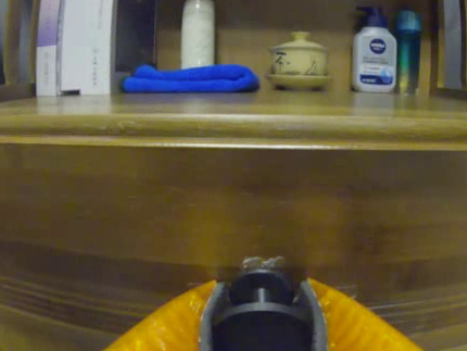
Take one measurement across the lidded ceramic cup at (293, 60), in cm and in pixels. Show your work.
Actual size ≈ 7.0 cm
Edges: (272, 59), (327, 62)
Apparent size = √((327 - 272)² + (62 - 59)²) = 55 px
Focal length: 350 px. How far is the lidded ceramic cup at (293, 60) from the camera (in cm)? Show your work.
Depth = focal length × actual size / apparent size = 350 × 7.0 / 55 = 44.5 cm
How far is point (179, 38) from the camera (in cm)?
48.5
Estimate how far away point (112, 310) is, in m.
0.151
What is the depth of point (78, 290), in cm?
14.9
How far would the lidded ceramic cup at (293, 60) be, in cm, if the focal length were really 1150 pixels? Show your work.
Depth = focal length × actual size / apparent size = 1150 × 7.0 / 55 = 146.4 cm
